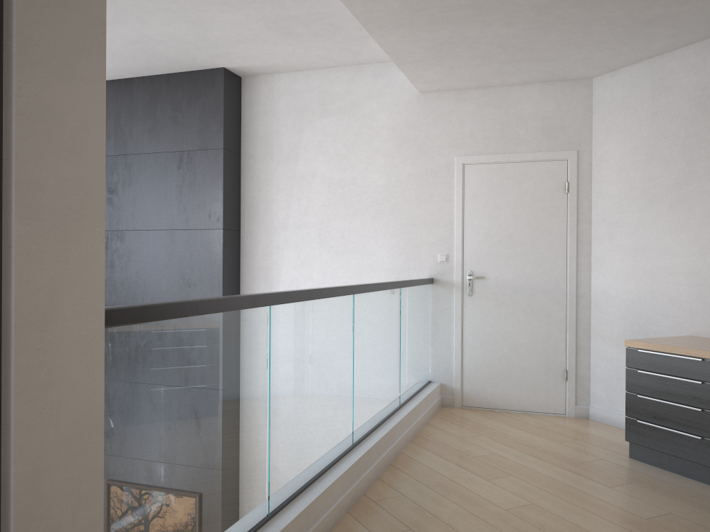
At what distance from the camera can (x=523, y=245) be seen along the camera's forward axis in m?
5.04

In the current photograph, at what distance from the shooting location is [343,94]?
219 inches

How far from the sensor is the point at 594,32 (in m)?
3.92

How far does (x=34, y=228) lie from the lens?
4.09 feet

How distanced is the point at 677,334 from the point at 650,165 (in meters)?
1.20

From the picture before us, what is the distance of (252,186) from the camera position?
19.2ft

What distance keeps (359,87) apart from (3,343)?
4.70m

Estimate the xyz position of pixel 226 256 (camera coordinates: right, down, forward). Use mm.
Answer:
(-1184, -86, 5662)

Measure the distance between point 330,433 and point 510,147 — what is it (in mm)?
3053

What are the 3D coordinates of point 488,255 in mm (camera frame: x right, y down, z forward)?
(1114, -84, 5134)

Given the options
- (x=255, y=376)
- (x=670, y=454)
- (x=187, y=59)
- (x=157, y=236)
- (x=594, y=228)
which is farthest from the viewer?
(x=157, y=236)

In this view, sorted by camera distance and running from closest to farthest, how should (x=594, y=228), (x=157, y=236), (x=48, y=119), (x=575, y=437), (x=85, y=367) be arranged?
(x=48, y=119) < (x=85, y=367) < (x=575, y=437) < (x=594, y=228) < (x=157, y=236)

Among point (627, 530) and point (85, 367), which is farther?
point (627, 530)

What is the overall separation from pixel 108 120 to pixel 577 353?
4.82m

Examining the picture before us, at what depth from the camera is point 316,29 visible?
4.68m

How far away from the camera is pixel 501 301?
5.10 m

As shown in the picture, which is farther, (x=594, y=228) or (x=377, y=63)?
(x=377, y=63)

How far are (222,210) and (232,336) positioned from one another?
3.60m

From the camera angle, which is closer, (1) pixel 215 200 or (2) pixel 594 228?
(2) pixel 594 228

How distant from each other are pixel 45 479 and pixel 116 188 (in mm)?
5143

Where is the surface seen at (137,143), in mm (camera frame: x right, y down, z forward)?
(-2088, -1182, 5906)

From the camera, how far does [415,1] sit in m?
3.47

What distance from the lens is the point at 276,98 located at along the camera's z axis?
227 inches
